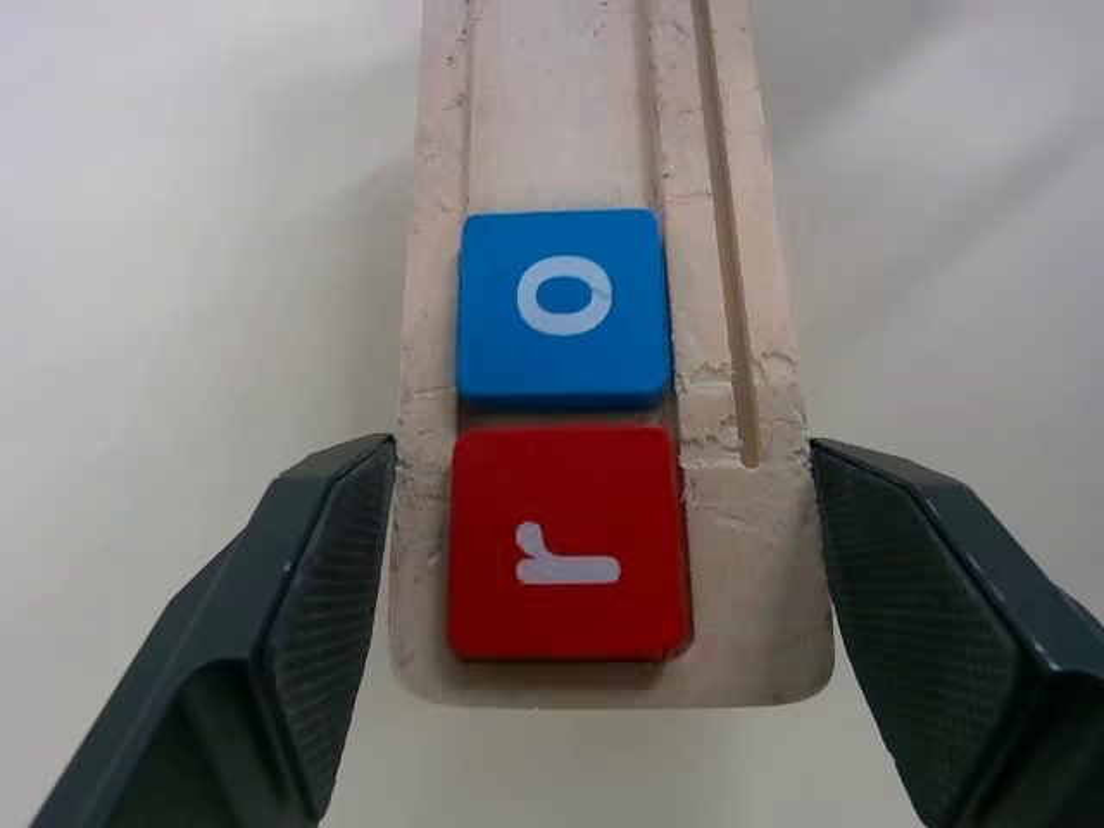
The camera depth at the blue block at pixel column 564, row 328 is 3.9 inches.
To grasp the blue block at pixel column 564, row 328, the gripper must open about 1.2 inches.
